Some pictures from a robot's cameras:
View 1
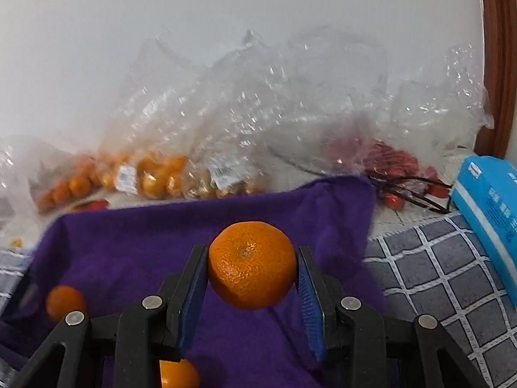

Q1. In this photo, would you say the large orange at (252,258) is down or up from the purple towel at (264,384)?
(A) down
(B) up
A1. B

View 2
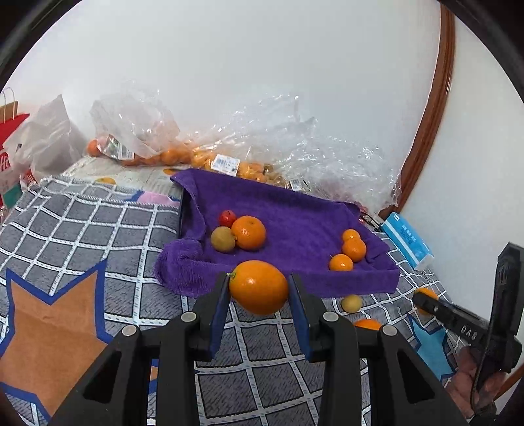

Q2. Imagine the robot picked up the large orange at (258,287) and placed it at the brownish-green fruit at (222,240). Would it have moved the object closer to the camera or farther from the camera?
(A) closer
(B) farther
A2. B

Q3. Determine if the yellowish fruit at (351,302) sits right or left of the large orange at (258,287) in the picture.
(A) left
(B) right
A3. B

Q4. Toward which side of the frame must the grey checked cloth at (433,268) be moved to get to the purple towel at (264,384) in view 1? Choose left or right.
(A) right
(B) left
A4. B

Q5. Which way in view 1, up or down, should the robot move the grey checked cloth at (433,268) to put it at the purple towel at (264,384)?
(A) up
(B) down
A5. B

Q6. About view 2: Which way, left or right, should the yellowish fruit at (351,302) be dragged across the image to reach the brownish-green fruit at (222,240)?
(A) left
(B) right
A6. A

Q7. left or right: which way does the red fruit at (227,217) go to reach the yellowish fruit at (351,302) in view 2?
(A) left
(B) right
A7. B

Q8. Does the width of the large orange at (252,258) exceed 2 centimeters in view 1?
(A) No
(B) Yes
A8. B

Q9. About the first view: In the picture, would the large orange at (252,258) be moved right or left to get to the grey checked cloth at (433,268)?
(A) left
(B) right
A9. B

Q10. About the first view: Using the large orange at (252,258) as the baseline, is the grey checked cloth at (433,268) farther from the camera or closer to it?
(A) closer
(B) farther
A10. B

